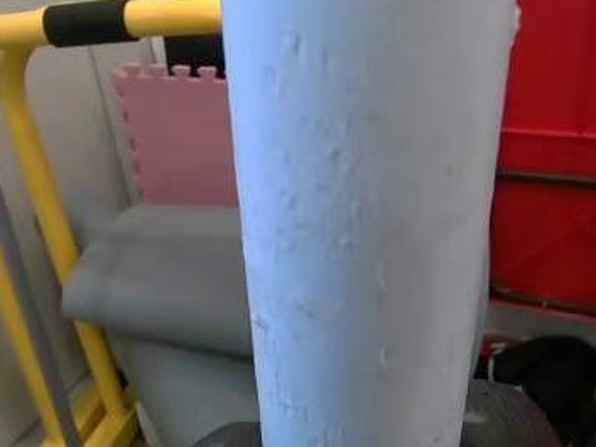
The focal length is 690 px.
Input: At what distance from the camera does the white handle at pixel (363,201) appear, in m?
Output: 0.057 meters.
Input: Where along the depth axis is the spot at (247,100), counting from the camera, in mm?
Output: 58 millimeters.
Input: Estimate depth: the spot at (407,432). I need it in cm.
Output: 6.6 centimeters.
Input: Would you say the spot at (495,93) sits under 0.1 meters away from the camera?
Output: Yes.
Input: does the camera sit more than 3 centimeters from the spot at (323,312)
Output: Yes.
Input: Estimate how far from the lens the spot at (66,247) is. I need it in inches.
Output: 36.2 inches.
